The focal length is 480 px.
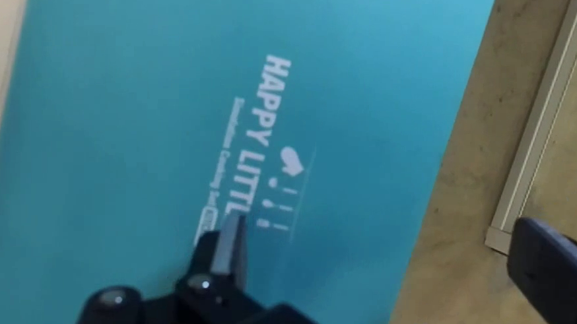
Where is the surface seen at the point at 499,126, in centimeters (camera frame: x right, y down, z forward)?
(68.9, -11.6, 159.4)

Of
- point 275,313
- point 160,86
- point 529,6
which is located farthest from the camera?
point 529,6

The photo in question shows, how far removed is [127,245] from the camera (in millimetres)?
158

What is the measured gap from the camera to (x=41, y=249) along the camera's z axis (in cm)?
15.5

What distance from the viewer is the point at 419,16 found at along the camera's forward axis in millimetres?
162

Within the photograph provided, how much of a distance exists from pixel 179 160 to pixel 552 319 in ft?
0.39

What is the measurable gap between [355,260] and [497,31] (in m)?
1.53

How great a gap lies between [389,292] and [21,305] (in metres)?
0.12

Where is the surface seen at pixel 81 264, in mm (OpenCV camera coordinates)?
(-68, 34, 157)

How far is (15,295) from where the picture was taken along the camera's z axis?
0.16m

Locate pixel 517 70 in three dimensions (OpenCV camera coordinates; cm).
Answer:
(73.6, -29.5, 157.7)

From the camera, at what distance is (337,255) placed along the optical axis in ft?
0.55

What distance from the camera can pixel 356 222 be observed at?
0.17m

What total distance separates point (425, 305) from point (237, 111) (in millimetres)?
1610

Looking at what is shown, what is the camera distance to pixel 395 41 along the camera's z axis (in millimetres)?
162

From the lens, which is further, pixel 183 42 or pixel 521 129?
pixel 521 129

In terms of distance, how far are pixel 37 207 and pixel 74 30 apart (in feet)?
0.19

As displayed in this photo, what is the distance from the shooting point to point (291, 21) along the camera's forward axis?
157 millimetres

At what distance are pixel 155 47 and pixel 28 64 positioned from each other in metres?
0.04

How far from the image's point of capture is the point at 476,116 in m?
1.54

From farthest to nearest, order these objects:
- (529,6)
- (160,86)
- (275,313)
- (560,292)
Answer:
(529,6), (160,86), (560,292), (275,313)

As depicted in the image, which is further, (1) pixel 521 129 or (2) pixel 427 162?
(1) pixel 521 129

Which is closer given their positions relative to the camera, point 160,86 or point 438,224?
point 160,86
